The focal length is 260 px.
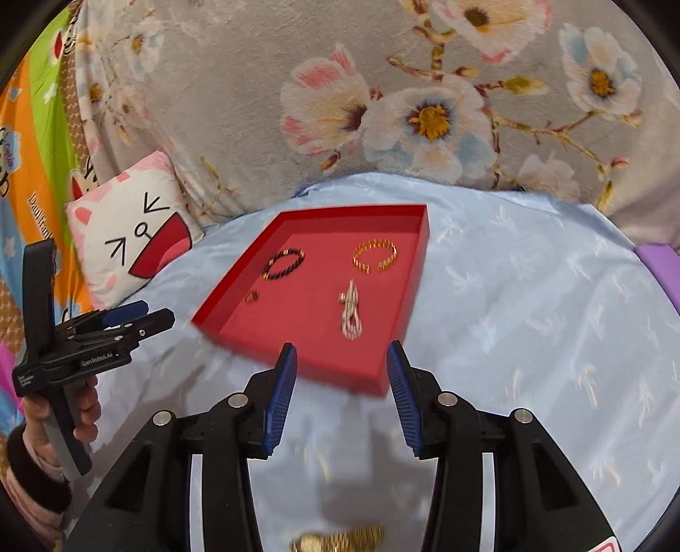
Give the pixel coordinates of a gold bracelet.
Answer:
(375, 256)

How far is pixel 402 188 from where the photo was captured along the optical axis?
0.40m

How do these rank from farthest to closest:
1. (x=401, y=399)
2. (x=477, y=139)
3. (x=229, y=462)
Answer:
(x=477, y=139) → (x=401, y=399) → (x=229, y=462)

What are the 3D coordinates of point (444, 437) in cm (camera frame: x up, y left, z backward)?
(-4.5, -3.0, -6.4)

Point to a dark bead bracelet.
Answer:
[284,263]

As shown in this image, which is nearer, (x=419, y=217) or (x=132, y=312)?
(x=132, y=312)

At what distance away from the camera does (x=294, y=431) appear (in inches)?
8.13

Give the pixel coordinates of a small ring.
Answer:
[252,296]

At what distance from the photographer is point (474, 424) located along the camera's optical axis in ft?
0.21

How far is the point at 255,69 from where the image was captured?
12.41 inches

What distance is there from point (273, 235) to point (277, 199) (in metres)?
0.18

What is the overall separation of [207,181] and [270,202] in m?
0.18

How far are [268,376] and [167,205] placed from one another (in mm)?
633

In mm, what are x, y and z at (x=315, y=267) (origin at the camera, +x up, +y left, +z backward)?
(26, 37, -371)

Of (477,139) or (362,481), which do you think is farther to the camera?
(477,139)

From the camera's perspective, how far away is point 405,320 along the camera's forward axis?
248 millimetres

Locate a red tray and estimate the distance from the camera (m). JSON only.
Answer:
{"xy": [306, 340], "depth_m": 0.286}

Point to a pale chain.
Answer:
(351, 316)

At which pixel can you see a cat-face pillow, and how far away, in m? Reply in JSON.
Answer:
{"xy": [128, 238], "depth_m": 0.458}

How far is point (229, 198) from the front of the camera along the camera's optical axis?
574 millimetres

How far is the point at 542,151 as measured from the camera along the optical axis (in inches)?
11.23

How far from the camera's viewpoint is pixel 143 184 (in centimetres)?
48.7

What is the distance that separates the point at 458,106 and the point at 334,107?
0.639 feet
